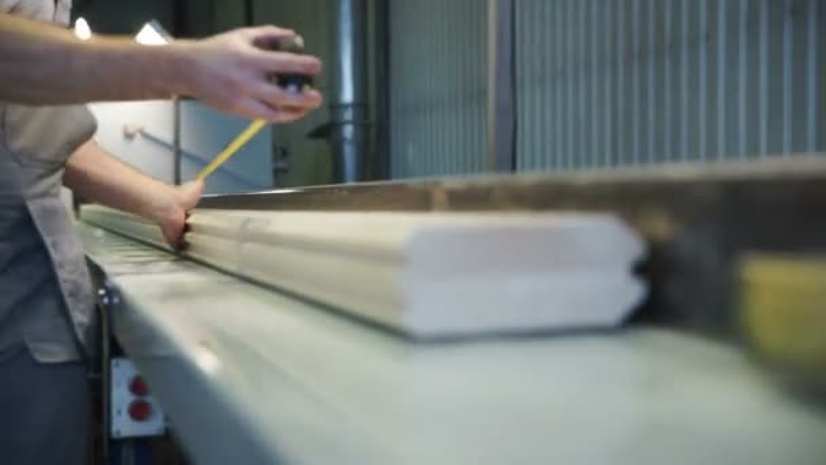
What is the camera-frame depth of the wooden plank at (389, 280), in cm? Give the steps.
Edges: (186, 252), (644, 255)
True size parallel to the image plane ~ 29.2 cm
Size in the image = sqrt((644 - 186)**2 + (255 - 252)**2) = 458 px
Focal length ~ 830 px
Distance = focal length * true size / size in the image = 830 * 29.2 / 458 = 52.9 cm
